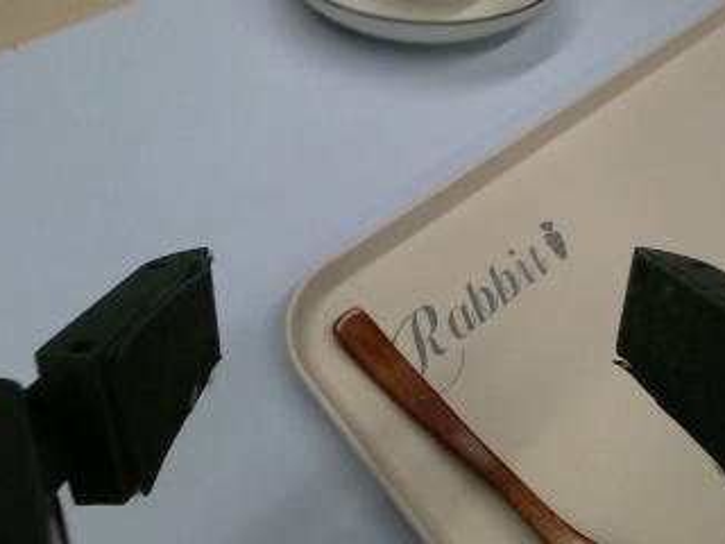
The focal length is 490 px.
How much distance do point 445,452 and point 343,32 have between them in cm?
24.2

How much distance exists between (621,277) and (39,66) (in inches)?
12.68

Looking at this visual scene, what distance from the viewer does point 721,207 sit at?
227 millimetres

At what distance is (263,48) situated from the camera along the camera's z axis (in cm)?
28.6

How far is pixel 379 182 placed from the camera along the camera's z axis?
0.238 metres

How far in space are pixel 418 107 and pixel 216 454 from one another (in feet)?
0.635

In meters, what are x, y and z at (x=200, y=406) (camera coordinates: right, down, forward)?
(-0.060, 0.051, 0.187)

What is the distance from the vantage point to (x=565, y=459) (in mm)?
174

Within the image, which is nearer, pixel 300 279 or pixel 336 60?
pixel 300 279

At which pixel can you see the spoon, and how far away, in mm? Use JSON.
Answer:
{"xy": [438, 418], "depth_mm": 178}

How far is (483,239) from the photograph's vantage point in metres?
0.219

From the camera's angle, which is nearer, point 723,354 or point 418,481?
point 723,354

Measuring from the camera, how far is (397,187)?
0.778 ft

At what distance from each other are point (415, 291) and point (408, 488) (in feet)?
0.251

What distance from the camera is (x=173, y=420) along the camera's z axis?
8.1 centimetres

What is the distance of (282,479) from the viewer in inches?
6.86

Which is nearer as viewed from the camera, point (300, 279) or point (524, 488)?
point (524, 488)

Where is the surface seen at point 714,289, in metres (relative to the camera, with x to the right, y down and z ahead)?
(0.057, 0.003, 0.077)
